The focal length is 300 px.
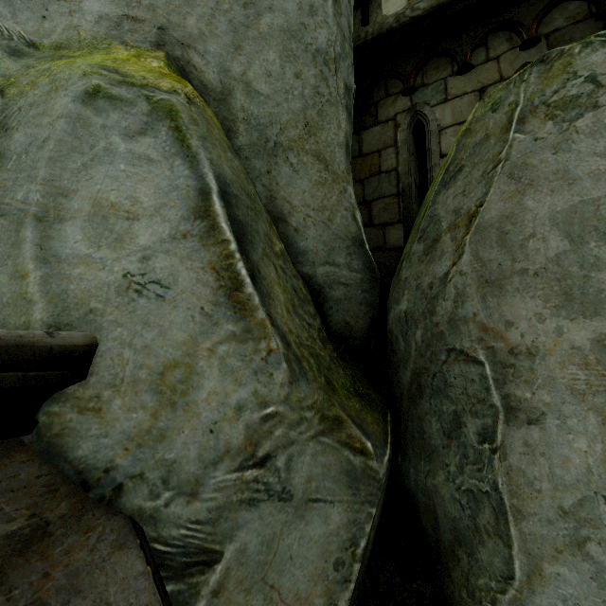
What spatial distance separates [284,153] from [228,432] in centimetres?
188

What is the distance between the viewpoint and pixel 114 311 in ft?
3.81

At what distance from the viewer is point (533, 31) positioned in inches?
109

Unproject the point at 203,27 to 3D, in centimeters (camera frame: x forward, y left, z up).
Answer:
(201, 66, 183)

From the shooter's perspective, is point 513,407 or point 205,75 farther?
point 205,75

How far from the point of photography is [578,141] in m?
1.20

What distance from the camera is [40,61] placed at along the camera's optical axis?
1.66 meters

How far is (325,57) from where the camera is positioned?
2.24 metres

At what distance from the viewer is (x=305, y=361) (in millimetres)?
1479

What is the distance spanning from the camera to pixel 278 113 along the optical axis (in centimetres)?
215

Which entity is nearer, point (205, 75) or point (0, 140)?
point (0, 140)

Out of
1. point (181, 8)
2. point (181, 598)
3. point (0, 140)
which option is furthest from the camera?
point (181, 8)

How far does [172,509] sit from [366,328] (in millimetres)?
1795

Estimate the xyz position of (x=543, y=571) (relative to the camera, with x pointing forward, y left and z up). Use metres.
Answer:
(1.06, -0.84, -0.94)

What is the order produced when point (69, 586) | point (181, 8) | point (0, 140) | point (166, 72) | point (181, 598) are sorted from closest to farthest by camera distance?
point (69, 586) → point (181, 598) → point (0, 140) → point (166, 72) → point (181, 8)

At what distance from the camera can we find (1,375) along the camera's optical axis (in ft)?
2.91

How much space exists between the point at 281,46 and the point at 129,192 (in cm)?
168

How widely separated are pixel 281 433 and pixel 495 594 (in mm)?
1010

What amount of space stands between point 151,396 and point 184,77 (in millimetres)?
1996

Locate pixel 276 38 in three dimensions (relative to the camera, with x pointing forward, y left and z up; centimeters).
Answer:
(212, 18, 186)

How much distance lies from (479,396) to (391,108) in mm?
3387

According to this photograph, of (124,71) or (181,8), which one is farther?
(181,8)

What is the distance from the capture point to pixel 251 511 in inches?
44.6
